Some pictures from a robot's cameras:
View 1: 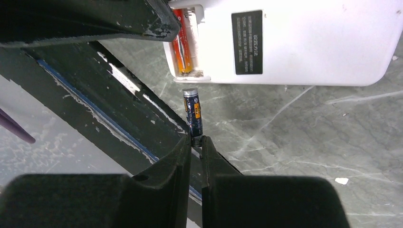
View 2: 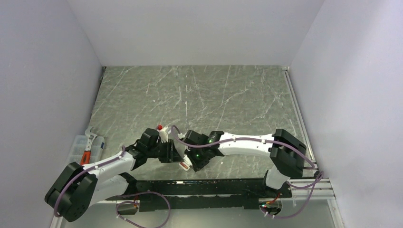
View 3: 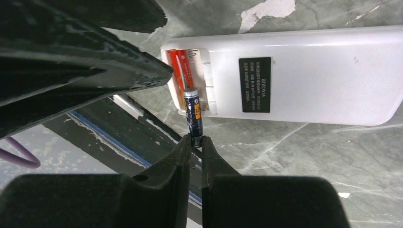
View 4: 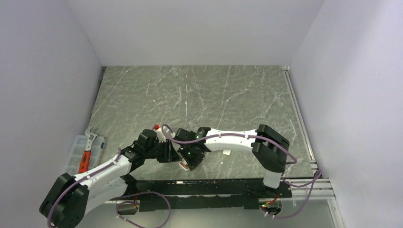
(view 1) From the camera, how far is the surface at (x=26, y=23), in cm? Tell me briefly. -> About 8.0 centimeters from the camera.
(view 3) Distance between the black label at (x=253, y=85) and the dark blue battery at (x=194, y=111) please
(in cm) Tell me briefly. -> About 4.2 centimeters apart.
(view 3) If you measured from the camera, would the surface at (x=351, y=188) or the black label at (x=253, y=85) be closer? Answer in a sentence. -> The closer one is the black label at (x=253, y=85).
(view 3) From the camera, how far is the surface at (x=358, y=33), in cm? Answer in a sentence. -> I'd estimate 9.4 centimeters.
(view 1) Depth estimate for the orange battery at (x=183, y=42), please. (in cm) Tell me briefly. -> Estimated at 13.9 centimeters.
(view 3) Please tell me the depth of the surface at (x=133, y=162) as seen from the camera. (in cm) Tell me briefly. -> Approximately 23.1 centimeters.
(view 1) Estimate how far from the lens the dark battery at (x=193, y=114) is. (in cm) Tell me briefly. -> Maybe 13.7 centimeters.
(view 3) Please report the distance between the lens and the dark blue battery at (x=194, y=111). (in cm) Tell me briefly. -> Roughly 13.5 centimeters from the viewpoint.
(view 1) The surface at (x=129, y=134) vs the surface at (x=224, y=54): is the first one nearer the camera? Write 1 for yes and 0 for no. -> 0
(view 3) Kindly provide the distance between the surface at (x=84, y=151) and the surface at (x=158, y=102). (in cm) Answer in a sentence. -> It comes to 14.1 centimeters.
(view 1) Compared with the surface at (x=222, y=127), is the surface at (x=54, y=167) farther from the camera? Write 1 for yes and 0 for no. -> 1
